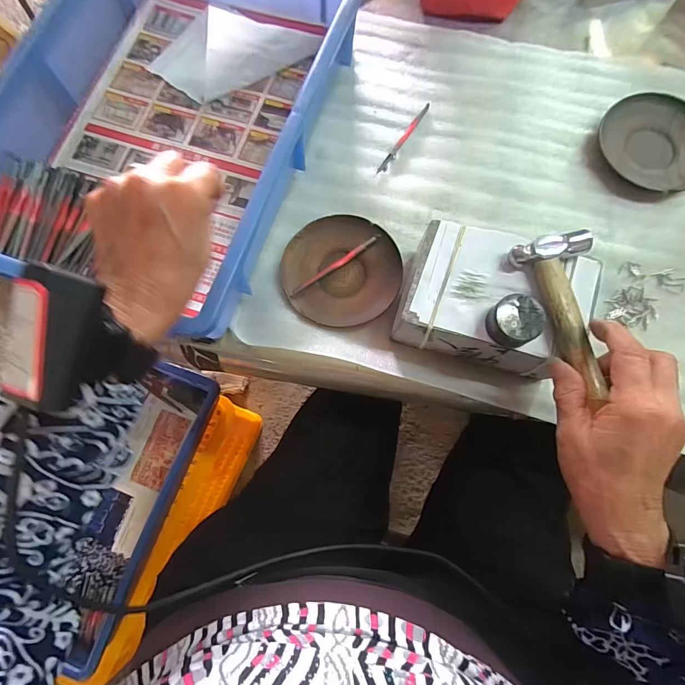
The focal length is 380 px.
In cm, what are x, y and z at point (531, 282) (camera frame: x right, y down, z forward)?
(15.3, -4.7, 32.5)

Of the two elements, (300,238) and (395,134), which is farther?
(395,134)

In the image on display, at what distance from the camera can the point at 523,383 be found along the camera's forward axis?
362 millimetres

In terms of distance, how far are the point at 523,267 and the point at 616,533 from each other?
203 mm

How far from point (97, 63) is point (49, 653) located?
556 millimetres

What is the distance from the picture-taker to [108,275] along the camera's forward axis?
0.742 feet

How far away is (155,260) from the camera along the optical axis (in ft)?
0.73

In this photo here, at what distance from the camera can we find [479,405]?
0.38m

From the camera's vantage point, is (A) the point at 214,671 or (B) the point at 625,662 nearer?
(A) the point at 214,671

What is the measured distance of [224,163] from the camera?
1.376 feet

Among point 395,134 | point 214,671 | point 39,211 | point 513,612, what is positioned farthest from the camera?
point 395,134

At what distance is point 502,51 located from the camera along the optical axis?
0.47 metres

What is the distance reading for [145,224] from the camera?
22.1 centimetres

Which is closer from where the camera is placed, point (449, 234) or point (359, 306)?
point (449, 234)

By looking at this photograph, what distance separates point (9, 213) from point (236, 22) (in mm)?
292

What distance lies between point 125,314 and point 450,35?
0.49 m

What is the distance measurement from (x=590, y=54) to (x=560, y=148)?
0.440 ft

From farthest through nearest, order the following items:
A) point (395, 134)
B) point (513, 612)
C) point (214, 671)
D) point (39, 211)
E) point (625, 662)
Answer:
point (395, 134)
point (39, 211)
point (513, 612)
point (625, 662)
point (214, 671)

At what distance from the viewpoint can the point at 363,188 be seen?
41.3 cm

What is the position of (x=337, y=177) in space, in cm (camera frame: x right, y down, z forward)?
(-0.7, -17.2, 41.7)

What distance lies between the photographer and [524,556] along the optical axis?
0.35m

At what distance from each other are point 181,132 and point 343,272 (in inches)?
9.66

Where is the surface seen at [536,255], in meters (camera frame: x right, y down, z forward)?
(0.152, -0.067, 0.316)
